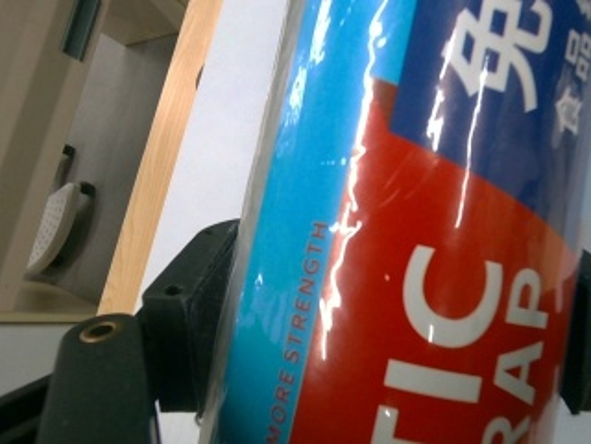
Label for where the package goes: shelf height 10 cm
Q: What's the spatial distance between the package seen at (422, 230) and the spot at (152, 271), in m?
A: 0.356
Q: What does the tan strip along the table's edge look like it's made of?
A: Wood, or a wood-look finish
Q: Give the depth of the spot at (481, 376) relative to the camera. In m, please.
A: 0.056
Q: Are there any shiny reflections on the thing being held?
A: Yes, bright streaks of glare
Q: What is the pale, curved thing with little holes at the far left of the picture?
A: It looks like part of a chair.
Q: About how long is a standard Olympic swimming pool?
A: 50 metres
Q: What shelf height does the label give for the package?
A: 10 cm
